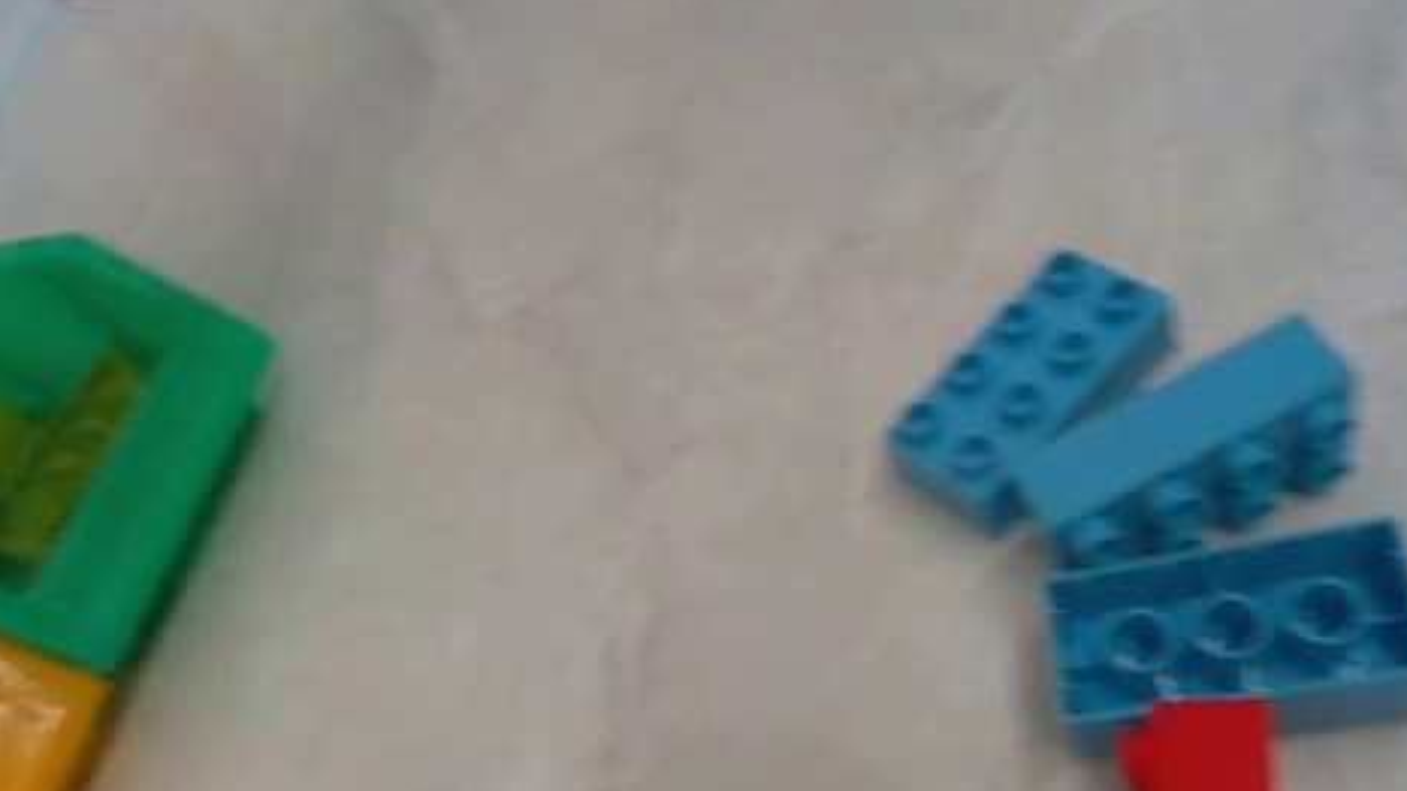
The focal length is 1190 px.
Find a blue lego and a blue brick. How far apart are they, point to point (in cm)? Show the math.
Blue lego: at (1082, 336), depth ≈ 26.1 cm
Blue brick: at (1251, 427), depth ≈ 22.5 cm
Difference across the image ≈ 3.1 cm
Depth difference = 26.1 - 22.5 = 3.6 cm
Straight-line distance = √(difference across the image² + depth difference²) = √(3.1² + 3.6²) = 4.8 cm
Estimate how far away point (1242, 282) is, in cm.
27.5
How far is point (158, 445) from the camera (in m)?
0.36
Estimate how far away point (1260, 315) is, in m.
0.27
